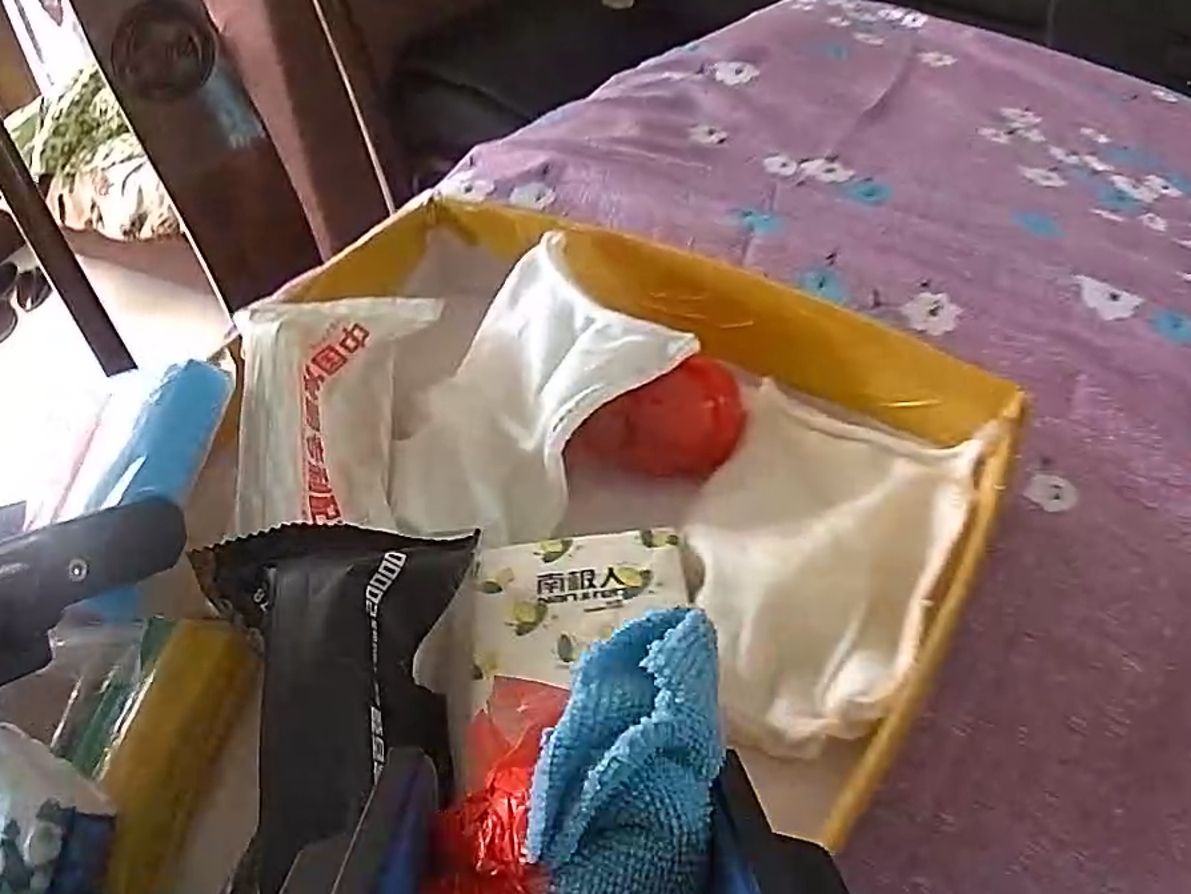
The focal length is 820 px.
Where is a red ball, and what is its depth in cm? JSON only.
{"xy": [661, 419], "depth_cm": 22.6}
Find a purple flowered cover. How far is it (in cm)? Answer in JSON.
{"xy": [1171, 462], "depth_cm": 22.4}
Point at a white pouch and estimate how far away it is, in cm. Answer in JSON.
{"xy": [316, 425], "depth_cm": 22.5}
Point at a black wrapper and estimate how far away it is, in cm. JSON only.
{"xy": [344, 693], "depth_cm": 17.0}
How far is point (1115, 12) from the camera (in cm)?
85.4
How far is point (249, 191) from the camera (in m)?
0.709
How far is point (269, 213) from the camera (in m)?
0.733
